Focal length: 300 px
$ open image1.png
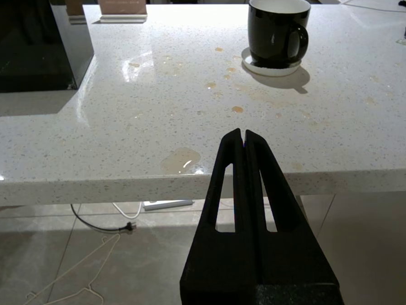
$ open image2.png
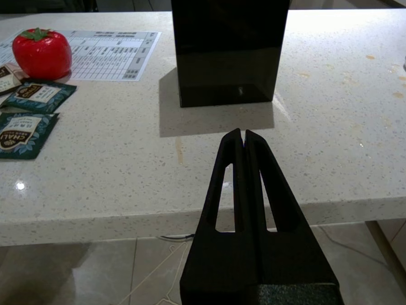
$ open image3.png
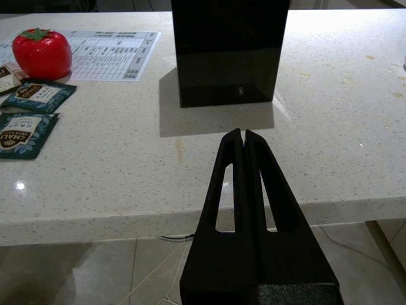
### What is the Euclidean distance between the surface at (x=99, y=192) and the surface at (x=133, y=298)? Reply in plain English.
In the real scene, the surface at (x=99, y=192) and the surface at (x=133, y=298) are separated by 35.7 in, point to point.

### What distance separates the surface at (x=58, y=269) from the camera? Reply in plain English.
The camera's distance to the surface at (x=58, y=269) comes out to 45.4 in.

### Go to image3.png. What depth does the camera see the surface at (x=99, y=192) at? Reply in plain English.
Measured from the camera, the surface at (x=99, y=192) is 12.0 in away.

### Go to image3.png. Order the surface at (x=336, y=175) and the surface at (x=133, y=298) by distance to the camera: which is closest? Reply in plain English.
When the surface at (x=336, y=175) and the surface at (x=133, y=298) are compared by distance to the camera, the closer is the surface at (x=336, y=175).

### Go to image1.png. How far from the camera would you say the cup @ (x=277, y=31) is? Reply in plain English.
The estimated depth of the cup @ (x=277, y=31) from the camera is 17.1 in.

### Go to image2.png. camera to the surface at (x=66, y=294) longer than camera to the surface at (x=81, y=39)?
Yes

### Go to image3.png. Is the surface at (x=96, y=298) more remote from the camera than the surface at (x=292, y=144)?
Yes

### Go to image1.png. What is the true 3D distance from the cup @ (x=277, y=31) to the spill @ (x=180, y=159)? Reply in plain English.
distance from the cup @ (x=277, y=31) to the spill @ (x=180, y=159) is roughly 9.8 in

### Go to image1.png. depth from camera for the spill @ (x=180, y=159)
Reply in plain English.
The spill @ (x=180, y=159) is at a depth of 13.2 in.

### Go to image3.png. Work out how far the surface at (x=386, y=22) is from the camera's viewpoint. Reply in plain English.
Seen from the camera, the surface at (x=386, y=22) lies at a depth of 26.4 in.

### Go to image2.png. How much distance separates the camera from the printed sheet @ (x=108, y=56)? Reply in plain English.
The printed sheet @ (x=108, y=56) sits 21.5 in from the camera.

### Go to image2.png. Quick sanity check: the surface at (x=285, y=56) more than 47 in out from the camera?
No

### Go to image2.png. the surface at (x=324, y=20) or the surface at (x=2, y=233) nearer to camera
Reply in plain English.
Between the surface at (x=324, y=20) and the surface at (x=2, y=233), the one that comes first in depth is the surface at (x=2, y=233).

